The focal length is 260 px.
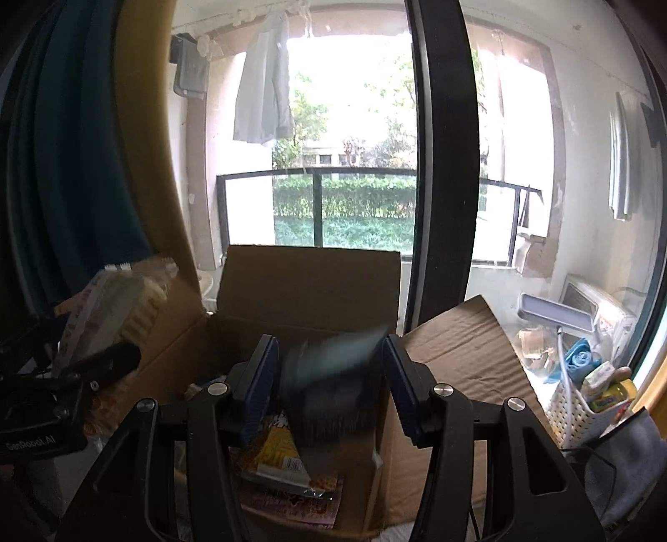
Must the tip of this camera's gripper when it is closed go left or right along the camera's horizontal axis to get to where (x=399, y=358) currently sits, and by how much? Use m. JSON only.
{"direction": "right", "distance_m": 0.028}

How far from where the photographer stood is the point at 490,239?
1.686m

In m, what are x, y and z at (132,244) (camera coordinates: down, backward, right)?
(-0.037, -0.259, -0.255)

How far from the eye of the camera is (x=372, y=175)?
162.2cm

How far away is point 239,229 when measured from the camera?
1.906 m

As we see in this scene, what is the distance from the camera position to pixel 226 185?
1780 mm

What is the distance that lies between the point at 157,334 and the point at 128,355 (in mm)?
183

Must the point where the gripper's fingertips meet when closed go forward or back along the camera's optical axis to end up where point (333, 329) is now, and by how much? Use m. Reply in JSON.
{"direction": "forward", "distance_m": 0.195}

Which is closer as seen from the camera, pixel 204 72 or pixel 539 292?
pixel 204 72

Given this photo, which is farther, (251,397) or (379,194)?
(379,194)

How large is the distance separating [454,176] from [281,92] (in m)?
0.888

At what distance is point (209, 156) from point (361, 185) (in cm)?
111.7

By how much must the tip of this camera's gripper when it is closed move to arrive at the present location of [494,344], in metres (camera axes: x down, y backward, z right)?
(0.024, -0.050, 0.138)

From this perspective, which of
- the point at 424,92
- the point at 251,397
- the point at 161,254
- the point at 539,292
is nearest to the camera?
the point at 251,397

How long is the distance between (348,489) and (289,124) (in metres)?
1.096

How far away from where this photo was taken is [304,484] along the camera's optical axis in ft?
0.665

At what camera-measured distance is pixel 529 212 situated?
149.9 centimetres

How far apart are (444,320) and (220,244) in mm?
1965

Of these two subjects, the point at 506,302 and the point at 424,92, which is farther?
the point at 506,302

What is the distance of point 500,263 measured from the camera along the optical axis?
5.540 ft

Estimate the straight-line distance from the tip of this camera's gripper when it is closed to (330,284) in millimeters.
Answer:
212

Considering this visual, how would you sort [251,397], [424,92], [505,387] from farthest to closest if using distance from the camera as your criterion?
1. [424,92]
2. [505,387]
3. [251,397]

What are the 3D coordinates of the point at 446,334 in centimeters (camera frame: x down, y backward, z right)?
(6.2, -23.4, 11.7)

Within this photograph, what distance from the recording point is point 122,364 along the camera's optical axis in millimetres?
104

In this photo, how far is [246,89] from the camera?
0.957 meters

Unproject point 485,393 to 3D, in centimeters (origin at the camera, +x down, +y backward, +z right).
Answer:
(8.8, -14.7, 11.3)

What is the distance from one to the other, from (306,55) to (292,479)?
1855mm
